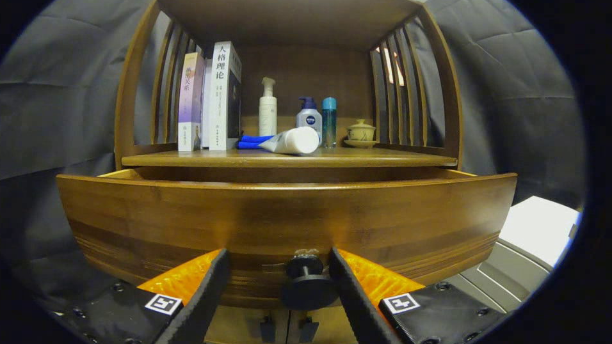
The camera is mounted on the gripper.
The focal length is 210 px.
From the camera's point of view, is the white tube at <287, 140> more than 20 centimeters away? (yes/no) yes
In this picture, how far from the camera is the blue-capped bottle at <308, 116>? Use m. Roughly 0.479 meters from the viewpoint.
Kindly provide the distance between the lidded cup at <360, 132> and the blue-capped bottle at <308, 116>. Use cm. Estimated: 14.3 centimeters.
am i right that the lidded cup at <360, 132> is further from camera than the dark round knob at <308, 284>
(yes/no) yes
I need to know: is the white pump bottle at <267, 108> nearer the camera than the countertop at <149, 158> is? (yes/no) no
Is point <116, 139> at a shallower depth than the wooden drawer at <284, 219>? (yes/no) no
